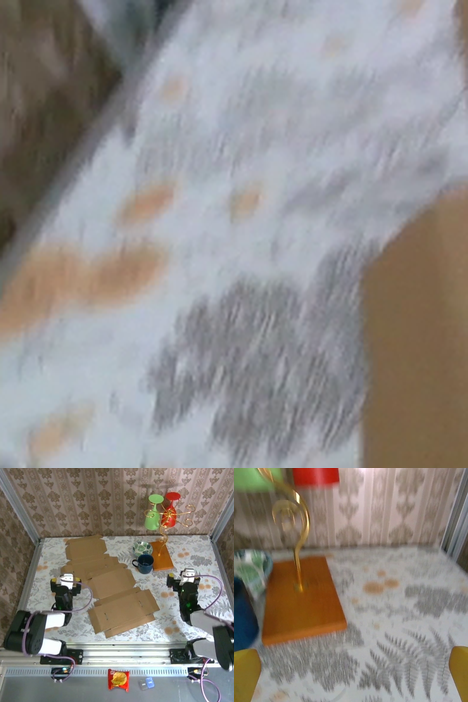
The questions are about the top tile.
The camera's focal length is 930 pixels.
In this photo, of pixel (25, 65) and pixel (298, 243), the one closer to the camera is pixel (298, 243).
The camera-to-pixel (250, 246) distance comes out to 33.2 cm.
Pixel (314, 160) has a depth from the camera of 35.3 cm.
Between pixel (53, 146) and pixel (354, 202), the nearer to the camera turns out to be pixel (354, 202).
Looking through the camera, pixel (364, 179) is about 33.1 cm away.
